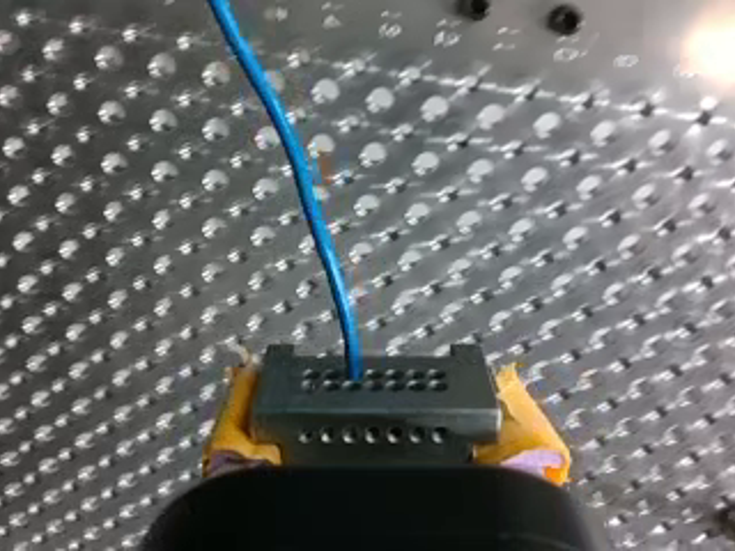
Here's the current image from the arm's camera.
camera range to the surface at (83, 95) ... 26.1 cm.
3D distance between the surface at (681, 216) and the surface at (72, 301) ... 24.7 cm.
the surface at (681, 216) camera depth ... 25.4 cm.
point-to-point distance the surface at (83, 95)–the surface at (28, 33) ... 2.8 cm.
